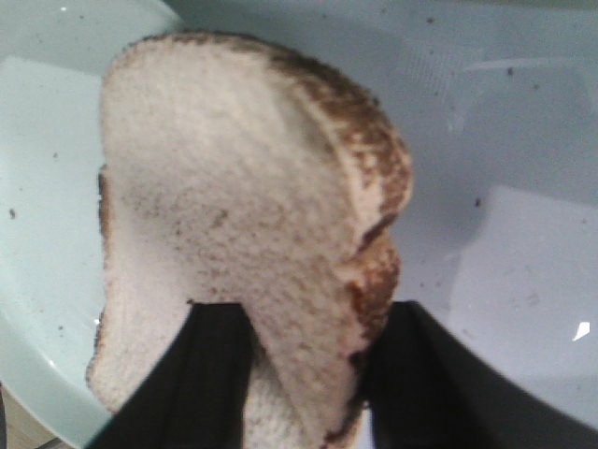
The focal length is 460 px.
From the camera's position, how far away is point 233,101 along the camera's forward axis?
0.288 ft

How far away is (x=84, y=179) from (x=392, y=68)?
4.57 inches

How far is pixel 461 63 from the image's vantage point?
11.3 centimetres

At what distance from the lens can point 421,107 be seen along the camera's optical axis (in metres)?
0.119

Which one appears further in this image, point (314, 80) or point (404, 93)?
point (404, 93)

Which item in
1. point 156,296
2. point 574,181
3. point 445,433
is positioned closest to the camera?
point 445,433

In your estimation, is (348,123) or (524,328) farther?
(524,328)

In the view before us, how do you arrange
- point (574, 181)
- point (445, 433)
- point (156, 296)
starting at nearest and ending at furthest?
point (445, 433)
point (574, 181)
point (156, 296)

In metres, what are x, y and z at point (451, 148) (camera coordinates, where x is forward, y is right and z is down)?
(0.118, 0.038, -0.017)

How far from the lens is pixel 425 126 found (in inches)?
4.70

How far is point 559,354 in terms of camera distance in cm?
11.9

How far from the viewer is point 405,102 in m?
0.120

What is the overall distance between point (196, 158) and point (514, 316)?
90mm

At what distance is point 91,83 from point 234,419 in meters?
0.120

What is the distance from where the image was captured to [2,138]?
0.590 ft

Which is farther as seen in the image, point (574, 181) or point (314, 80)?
point (574, 181)

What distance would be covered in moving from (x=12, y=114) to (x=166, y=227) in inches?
4.03

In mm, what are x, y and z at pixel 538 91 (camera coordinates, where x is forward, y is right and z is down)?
(107, 55, -29)

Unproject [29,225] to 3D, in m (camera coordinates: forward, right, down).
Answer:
(0.186, -0.110, 0.005)

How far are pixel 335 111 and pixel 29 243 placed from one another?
163mm

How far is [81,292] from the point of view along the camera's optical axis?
7.18 inches

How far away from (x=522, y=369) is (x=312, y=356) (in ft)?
0.212

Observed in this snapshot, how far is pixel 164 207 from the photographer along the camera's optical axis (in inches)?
4.50
